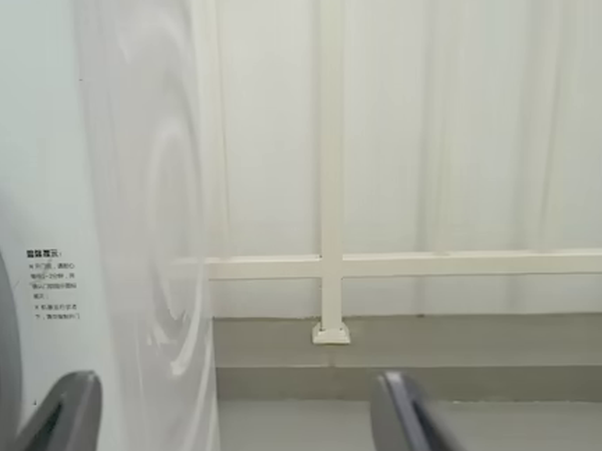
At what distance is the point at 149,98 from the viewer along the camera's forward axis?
1.732 feet

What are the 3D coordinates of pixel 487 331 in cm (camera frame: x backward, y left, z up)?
(-144.7, -37.7, -22.2)

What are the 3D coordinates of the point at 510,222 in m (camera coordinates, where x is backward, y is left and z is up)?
(-1.374, -0.396, 0.003)

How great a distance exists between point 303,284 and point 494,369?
39.4cm

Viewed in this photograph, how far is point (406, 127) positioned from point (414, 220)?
0.181m

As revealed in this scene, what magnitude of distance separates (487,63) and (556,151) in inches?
8.28

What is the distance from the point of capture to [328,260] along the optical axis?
50.42 inches

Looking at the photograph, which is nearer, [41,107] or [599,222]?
[41,107]

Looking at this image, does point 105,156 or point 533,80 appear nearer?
point 105,156

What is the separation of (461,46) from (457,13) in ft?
0.192

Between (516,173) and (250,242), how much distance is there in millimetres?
518

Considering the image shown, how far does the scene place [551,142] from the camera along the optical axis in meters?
1.331

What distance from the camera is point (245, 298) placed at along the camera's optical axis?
1.385m

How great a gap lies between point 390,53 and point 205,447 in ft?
2.735

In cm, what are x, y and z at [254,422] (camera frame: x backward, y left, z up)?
(-116.4, 8.2, -34.4)

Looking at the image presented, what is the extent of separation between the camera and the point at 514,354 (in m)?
1.366

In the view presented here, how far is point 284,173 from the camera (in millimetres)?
1319

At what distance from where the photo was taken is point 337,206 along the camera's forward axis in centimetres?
124.9

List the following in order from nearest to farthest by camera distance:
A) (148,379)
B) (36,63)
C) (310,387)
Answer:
(36,63)
(148,379)
(310,387)

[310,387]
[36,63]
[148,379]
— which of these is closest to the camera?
[36,63]

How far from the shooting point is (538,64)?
130.6 centimetres

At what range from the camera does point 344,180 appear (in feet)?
4.388

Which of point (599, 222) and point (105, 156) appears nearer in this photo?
point (105, 156)
